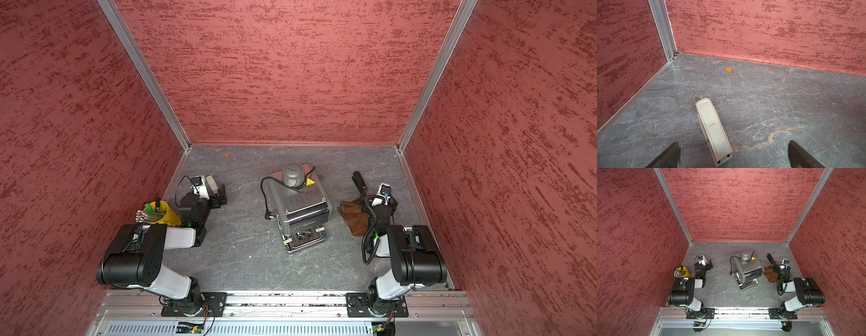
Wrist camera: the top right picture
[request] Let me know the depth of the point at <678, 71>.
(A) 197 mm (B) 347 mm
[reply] (B) 347 mm
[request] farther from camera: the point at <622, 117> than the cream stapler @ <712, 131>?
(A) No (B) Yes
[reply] (B) Yes
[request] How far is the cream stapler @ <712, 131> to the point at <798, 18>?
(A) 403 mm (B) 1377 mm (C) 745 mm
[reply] (A) 403 mm
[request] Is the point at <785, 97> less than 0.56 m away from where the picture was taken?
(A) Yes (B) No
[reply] (A) Yes
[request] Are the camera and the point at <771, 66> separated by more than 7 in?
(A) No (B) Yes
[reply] (B) Yes
